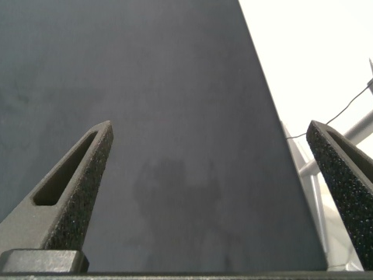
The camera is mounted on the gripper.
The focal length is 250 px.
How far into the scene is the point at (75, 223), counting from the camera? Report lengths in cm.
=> 8
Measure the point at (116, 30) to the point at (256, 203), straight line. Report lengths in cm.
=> 48
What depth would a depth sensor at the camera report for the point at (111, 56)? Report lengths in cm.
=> 53
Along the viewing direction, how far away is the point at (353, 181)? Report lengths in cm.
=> 9
